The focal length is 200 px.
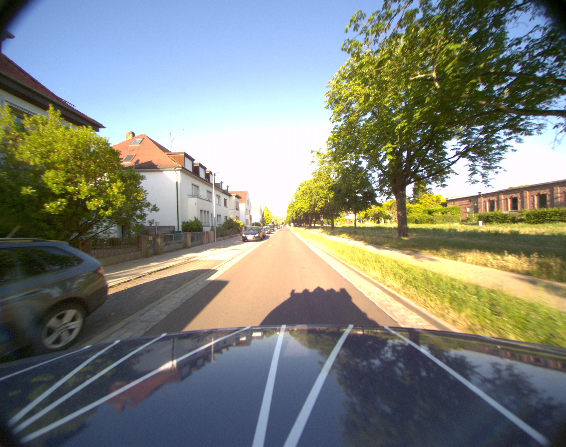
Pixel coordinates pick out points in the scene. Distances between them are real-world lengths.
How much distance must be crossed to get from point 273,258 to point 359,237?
33.6 feet

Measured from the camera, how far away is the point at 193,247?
1571 cm

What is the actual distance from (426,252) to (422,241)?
9.62 feet

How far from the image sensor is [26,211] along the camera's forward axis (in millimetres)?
6077

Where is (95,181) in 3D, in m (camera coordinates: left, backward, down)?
(6.94, -7.33, -1.64)

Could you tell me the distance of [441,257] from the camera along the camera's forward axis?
8017 millimetres

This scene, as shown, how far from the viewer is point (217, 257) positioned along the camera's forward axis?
1073 centimetres

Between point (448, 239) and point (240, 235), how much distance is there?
25647mm

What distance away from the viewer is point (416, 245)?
11038 mm

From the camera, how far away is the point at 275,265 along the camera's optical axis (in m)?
8.27

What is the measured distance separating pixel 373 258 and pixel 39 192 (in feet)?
37.8

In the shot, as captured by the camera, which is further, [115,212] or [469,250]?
[469,250]

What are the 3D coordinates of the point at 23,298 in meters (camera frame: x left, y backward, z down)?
(2.96, -2.26, 0.83)

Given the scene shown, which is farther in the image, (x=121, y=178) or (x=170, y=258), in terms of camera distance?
(x=170, y=258)

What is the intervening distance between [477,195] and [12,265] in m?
66.5

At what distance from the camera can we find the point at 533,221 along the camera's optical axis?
2512 cm

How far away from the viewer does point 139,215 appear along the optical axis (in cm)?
1052

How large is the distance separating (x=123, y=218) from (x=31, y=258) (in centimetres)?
809

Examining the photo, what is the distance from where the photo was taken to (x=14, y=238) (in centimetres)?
592

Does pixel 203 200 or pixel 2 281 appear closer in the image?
pixel 2 281

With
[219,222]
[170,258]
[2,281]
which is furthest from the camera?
[219,222]

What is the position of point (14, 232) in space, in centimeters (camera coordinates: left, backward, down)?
(804, -592, 20)

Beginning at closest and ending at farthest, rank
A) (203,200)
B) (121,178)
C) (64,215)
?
(64,215) → (121,178) → (203,200)
